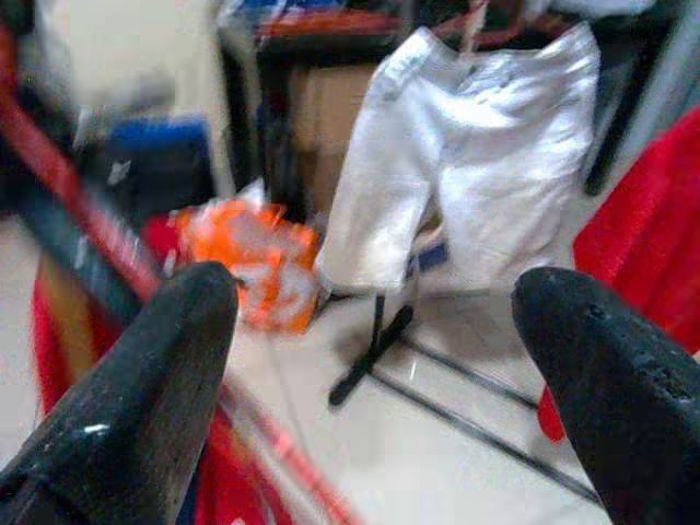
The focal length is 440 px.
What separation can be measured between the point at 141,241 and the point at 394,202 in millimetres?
575

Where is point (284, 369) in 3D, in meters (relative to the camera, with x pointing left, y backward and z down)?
(0.148, -1.057, 0.263)

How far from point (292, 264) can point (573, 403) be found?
35.85 inches

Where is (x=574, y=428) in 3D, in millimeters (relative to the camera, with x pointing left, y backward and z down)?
(-43, -81, 31)

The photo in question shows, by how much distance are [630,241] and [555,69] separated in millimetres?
296

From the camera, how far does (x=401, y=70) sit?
2.054 ft

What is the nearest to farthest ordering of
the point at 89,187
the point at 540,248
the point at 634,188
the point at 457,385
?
the point at 89,187, the point at 634,188, the point at 540,248, the point at 457,385

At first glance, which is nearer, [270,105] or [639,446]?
[639,446]

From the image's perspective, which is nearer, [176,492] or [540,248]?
[176,492]

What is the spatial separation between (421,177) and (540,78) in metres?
0.229

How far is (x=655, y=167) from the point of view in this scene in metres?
0.485

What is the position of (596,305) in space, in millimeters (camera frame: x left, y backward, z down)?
(-45, -78, 8)

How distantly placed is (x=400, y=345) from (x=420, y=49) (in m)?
0.712

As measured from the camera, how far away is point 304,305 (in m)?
1.070

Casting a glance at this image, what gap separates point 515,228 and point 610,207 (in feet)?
0.697

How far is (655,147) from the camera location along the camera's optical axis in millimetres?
484

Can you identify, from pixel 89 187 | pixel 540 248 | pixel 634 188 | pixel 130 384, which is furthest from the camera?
pixel 540 248

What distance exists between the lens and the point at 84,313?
0.194m

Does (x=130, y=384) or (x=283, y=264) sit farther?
(x=283, y=264)

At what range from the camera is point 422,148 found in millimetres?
691

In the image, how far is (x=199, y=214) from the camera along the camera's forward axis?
1087mm

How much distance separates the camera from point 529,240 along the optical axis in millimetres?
753

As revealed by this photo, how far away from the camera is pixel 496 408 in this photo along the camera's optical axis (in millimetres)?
964
